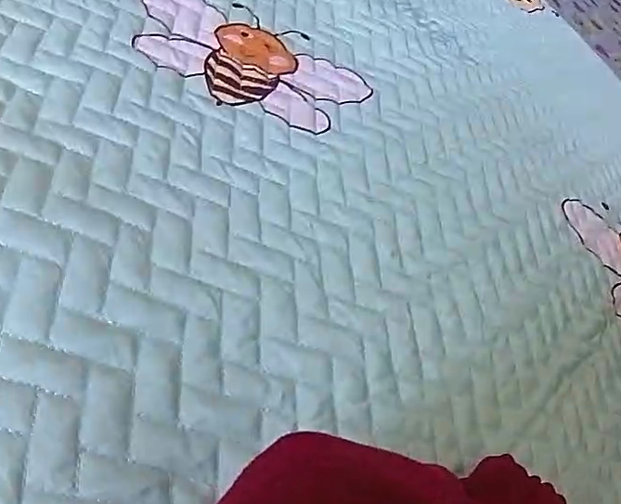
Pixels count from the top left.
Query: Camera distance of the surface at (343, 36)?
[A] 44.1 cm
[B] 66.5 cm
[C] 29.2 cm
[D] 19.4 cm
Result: [A] 44.1 cm
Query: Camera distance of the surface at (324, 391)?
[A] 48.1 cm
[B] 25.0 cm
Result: [B] 25.0 cm
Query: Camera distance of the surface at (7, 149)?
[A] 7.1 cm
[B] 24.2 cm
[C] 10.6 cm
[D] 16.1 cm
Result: [B] 24.2 cm
